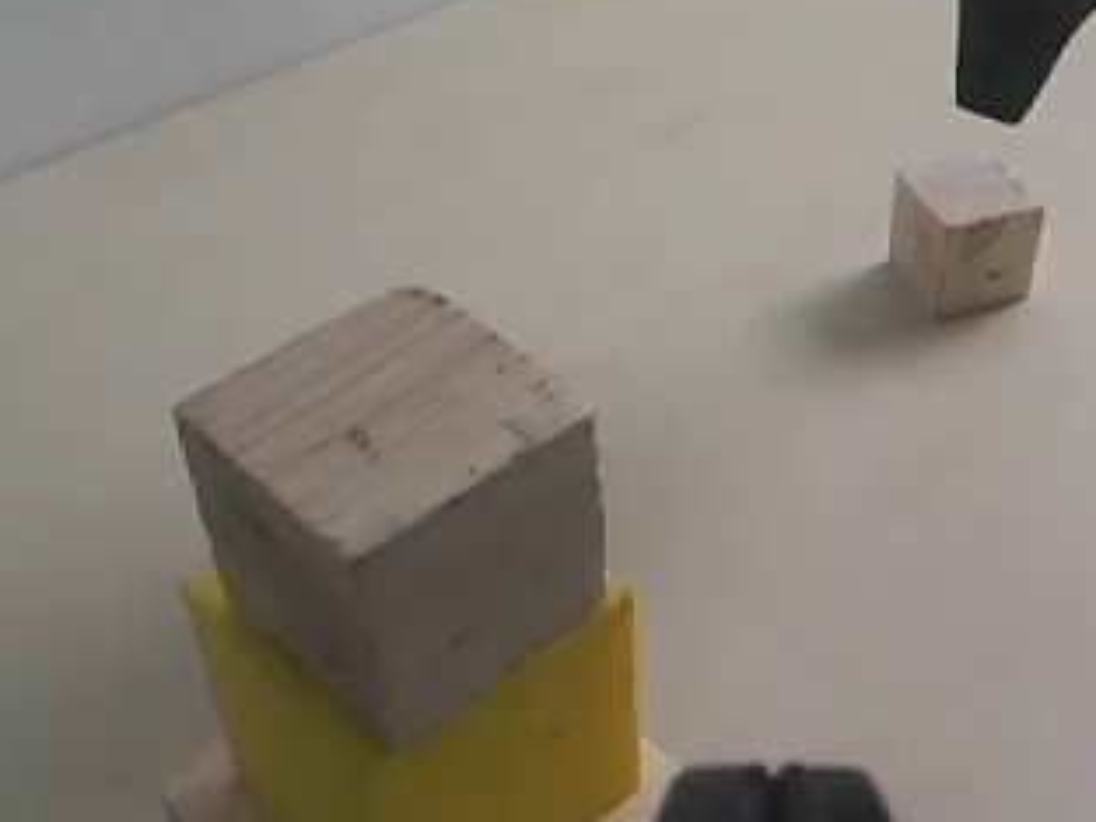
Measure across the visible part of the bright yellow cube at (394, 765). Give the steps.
True size ≈ 8.1 cm
Opposite edges: (235, 762), (637, 772)
Size in the image = √((637 − 235)² + (772 − 762)²) = 402 px
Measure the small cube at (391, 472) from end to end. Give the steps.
True size ≈ 6.7 cm
Opposite edges: (313, 330), (503, 673)
Size in the image = √((503 − 313)² + (673 − 330)²) = 392 px
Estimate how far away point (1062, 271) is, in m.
0.642
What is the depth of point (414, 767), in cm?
30.0
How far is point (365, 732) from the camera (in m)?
0.297
